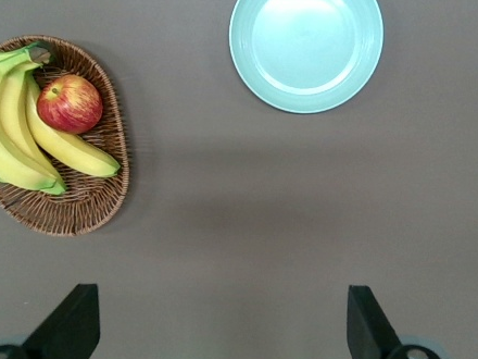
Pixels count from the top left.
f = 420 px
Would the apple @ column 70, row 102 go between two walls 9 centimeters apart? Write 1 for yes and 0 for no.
1
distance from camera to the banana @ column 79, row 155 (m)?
The depth is 0.552 meters.
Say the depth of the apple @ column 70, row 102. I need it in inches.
That's 20.2 inches.
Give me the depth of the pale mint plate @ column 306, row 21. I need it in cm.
The pale mint plate @ column 306, row 21 sits about 55.3 centimeters away.
